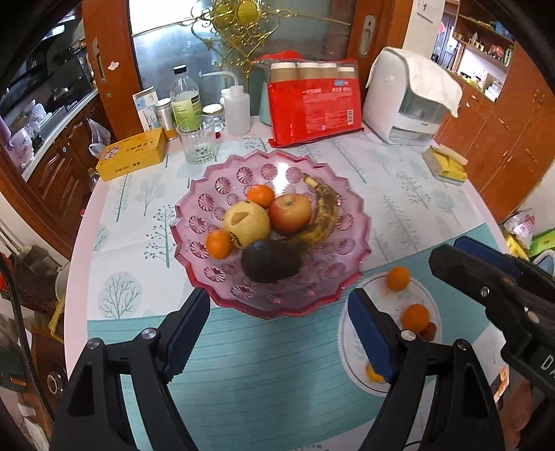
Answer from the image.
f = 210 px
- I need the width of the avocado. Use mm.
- About 72 millimeters across.
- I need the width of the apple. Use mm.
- About 62 millimeters across.
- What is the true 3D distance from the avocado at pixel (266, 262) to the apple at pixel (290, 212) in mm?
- 87 millimeters
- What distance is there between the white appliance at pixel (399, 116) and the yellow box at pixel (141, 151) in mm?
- That's roughly 652 millimeters.
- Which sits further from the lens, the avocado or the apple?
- The apple, I'd say.
